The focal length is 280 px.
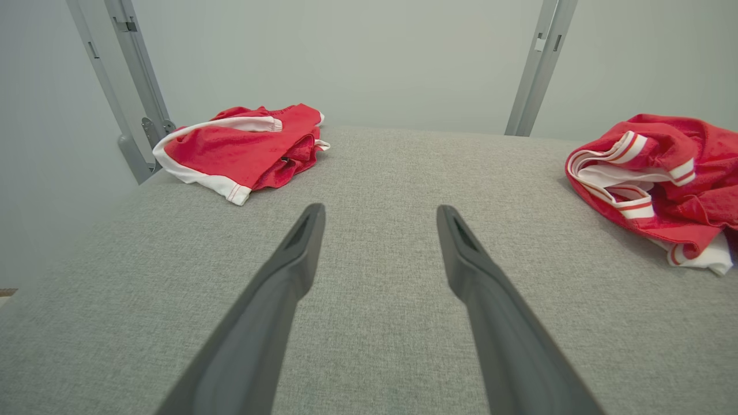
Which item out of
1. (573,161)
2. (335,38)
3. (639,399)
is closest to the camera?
(639,399)

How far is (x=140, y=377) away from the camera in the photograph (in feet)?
0.536

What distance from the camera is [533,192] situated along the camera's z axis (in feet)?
1.009

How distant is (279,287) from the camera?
7.3cm

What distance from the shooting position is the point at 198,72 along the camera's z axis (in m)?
0.727

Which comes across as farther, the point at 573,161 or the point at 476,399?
the point at 573,161

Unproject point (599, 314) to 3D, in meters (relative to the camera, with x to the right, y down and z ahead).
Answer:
(0.166, 0.083, 0.197)

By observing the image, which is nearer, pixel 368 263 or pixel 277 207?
pixel 368 263

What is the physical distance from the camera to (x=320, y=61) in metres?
0.696

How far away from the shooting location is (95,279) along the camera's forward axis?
21.5cm

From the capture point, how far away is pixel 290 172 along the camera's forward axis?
0.323 metres

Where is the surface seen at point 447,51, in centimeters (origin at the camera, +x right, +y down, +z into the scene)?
(18.7, -35.2, 66.3)

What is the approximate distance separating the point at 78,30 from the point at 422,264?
2.738 feet

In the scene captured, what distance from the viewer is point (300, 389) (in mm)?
163

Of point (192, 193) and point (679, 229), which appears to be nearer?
point (679, 229)

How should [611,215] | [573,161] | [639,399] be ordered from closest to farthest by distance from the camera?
[639,399] → [611,215] → [573,161]

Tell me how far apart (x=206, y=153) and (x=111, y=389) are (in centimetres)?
24.2

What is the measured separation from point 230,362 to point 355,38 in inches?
28.89

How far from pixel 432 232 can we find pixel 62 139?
760mm

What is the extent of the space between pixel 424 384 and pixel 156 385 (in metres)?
0.159

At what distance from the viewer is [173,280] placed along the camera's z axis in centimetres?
21.4

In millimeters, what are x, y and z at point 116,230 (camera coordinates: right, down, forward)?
(-237, 30, 258)

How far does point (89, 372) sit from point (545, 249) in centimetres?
34.0
